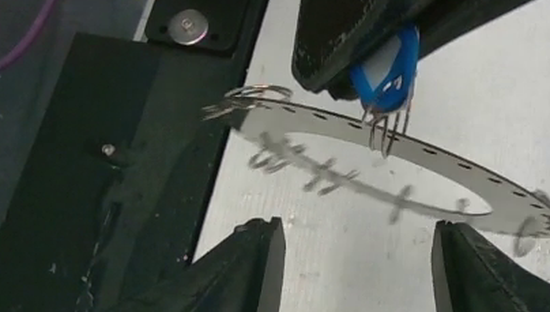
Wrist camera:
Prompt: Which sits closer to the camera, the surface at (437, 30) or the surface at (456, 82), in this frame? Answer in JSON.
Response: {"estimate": "surface at (437, 30)"}

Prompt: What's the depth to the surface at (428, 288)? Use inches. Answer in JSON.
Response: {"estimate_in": 14.6}

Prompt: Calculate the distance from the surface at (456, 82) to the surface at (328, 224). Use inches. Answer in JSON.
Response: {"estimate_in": 5.4}

